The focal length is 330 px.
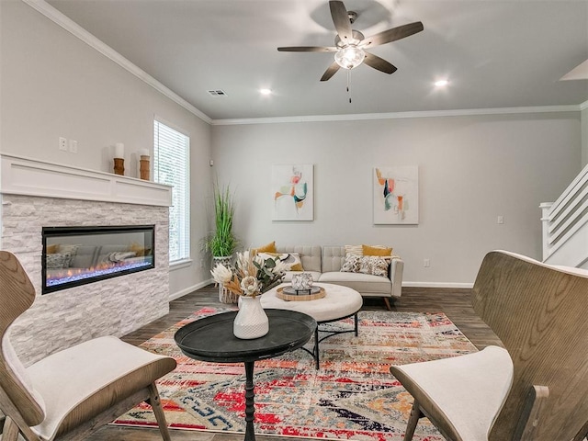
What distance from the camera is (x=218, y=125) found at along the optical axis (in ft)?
19.3

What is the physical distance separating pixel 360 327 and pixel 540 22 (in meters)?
3.26

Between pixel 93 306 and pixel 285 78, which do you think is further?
pixel 285 78

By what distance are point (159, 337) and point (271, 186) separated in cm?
325

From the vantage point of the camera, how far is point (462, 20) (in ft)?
9.46

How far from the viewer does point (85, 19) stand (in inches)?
113

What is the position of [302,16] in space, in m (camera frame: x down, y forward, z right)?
(-1.74, 2.81, 0.07)

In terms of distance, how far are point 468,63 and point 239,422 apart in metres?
4.10

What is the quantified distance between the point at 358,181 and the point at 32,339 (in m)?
4.64

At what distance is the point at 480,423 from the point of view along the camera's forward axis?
3.42ft

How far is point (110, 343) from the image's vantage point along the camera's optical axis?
5.60 ft

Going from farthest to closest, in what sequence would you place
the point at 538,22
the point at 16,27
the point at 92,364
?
the point at 538,22 → the point at 16,27 → the point at 92,364

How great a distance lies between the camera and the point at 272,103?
496 centimetres

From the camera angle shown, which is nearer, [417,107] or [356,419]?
[356,419]

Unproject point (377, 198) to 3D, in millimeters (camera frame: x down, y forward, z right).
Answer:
(-359, 5496, 1381)

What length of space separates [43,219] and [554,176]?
21.6 feet

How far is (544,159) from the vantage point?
5.21 meters

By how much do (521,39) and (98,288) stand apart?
4.61 meters

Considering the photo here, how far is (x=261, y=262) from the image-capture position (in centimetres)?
159

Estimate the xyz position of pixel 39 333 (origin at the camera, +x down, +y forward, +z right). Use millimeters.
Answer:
(820, 2391, -1835)

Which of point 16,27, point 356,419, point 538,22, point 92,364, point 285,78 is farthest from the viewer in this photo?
point 285,78

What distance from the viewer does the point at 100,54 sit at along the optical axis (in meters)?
3.28

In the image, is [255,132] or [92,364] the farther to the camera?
[255,132]
